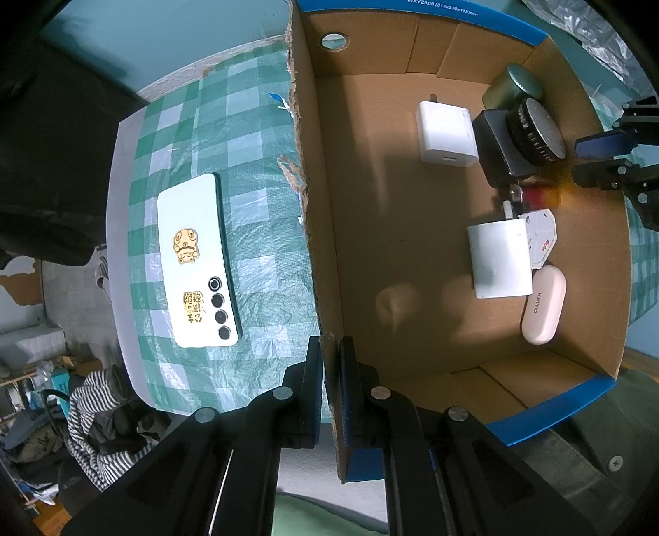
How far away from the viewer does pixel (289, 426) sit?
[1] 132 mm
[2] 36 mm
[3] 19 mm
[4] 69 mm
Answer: 4
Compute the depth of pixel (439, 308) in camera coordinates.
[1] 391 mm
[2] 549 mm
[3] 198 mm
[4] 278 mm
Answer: 3
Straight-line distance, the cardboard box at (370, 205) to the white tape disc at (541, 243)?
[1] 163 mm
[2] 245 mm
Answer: 1
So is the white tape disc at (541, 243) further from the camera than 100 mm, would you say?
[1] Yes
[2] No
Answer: 1
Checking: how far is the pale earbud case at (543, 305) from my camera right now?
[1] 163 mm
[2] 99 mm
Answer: 1
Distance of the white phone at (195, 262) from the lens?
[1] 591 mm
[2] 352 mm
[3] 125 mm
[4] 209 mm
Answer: 4
